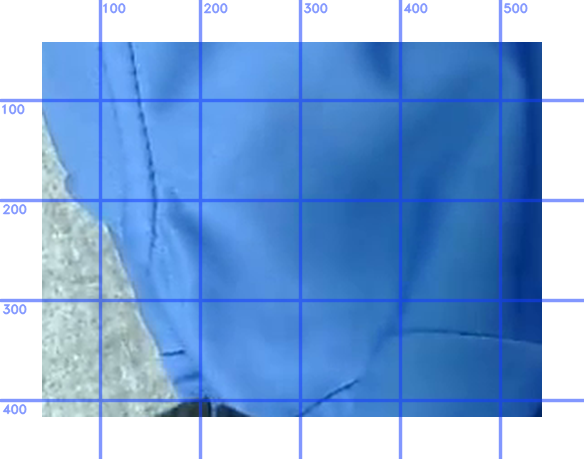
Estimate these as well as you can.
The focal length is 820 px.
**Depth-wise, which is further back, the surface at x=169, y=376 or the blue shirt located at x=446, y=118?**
The surface at x=169, y=376.

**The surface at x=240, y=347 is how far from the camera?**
18.2 cm.

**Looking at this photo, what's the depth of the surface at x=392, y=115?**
17.4 cm.

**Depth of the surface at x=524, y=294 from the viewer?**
17.4 cm.

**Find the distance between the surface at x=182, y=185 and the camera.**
19.6 cm.

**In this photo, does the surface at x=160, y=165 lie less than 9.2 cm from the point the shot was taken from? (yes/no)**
No.

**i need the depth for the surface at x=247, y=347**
18.1 cm.

